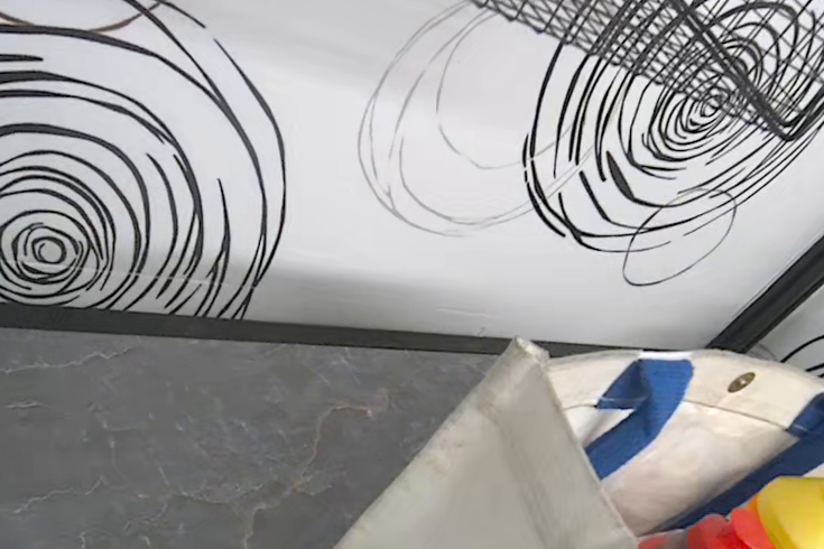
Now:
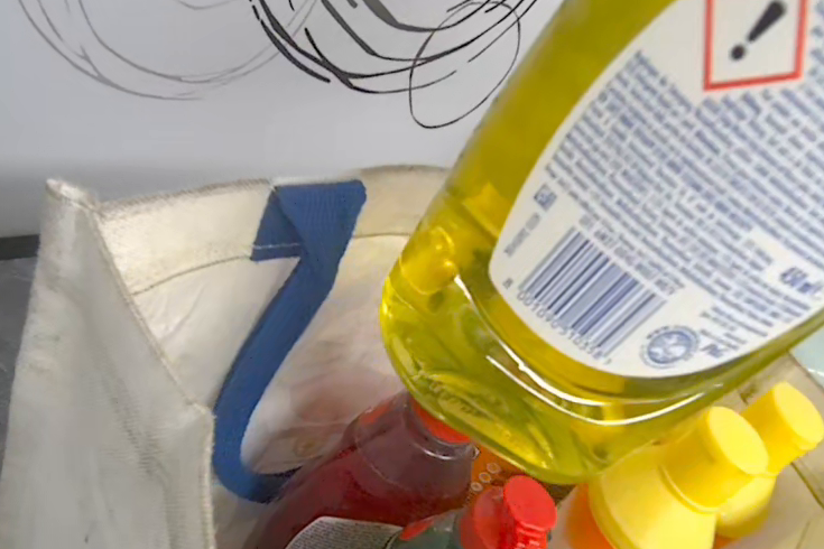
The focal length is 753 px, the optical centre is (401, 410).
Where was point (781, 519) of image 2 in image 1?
out of view
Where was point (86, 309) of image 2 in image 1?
[514, 434]
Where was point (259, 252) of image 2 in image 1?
[602, 402]
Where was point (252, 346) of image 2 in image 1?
hidden
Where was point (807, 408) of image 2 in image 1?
out of view
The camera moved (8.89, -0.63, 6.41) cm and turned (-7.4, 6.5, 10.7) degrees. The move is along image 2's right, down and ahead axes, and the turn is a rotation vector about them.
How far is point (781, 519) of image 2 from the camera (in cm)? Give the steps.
In image 1: out of view, so can't triangulate
Depth by eye ~ 32.3 cm
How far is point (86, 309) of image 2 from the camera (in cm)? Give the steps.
In image 1: (514, 434)
Lens distortion: small
Corrected for the turn = (514, 434) rotated by (7.4, -6.5, -10.7) degrees = (422, 324)
Disparity in x = 422 - 86 = 336 px
Pixels from centre = 422 - 401 = 21 px
Depth = (focal length * move right - pixels from centre * move ahead) / disparity = (753 * 8.89 - 21 * 6.41) / 336 = (6694.17 - 134.61) / 336 = 6559.56 / 336 = 19.5 cm
